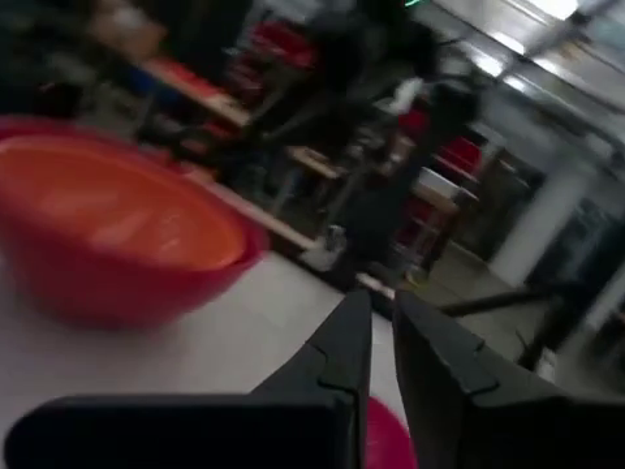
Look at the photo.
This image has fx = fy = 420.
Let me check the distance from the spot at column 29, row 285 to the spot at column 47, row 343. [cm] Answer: 4.9
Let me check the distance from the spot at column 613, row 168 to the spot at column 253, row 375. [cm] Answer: 479.5
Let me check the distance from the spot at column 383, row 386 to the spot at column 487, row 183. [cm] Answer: 421.9
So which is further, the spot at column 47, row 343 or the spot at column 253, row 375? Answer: spot at column 253, row 375
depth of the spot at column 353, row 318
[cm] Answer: 8.6
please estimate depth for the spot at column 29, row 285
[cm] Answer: 35.9
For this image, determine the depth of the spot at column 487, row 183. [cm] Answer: 431.3
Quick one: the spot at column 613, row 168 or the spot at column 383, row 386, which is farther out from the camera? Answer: spot at column 613, row 168
